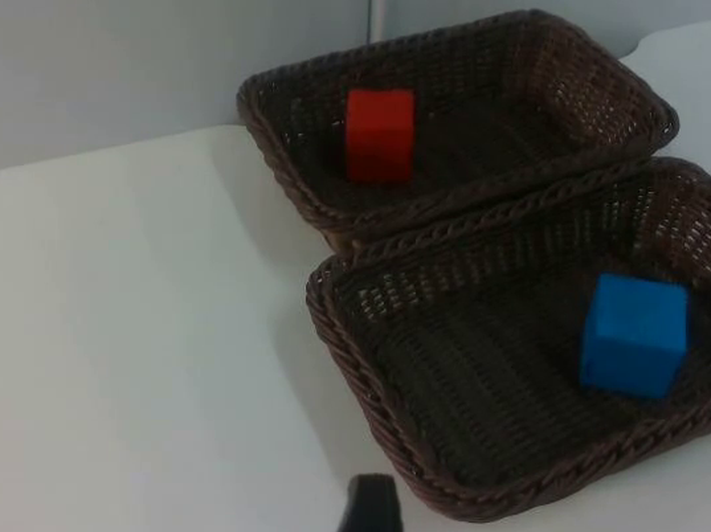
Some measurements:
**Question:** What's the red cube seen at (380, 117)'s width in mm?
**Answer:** 49

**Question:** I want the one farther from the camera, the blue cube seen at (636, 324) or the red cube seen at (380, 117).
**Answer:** red cube

